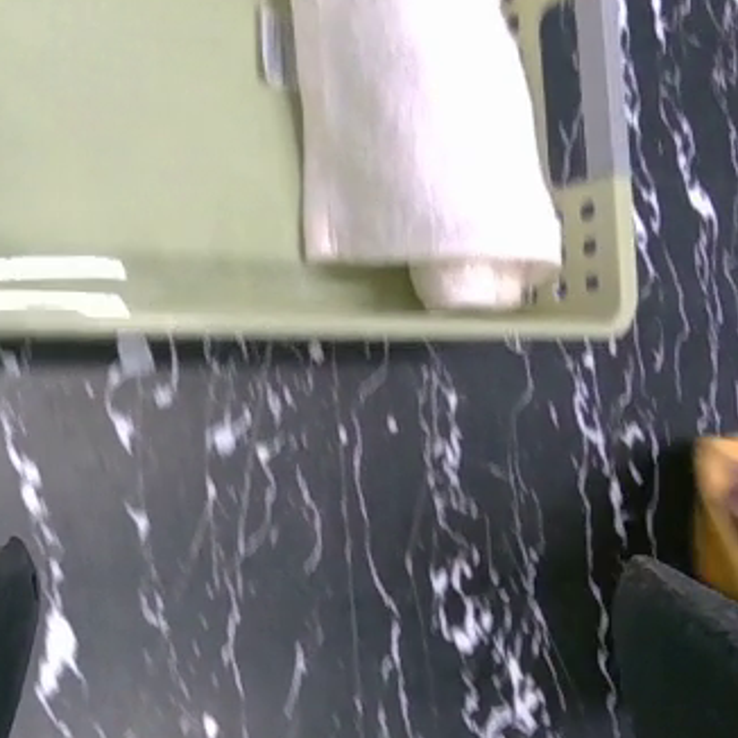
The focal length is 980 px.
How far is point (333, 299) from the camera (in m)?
0.403
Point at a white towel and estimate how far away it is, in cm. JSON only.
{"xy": [424, 189], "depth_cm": 36.4}
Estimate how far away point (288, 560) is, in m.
0.390
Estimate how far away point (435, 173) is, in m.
0.363
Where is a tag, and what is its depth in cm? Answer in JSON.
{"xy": [272, 28], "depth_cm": 38.7}
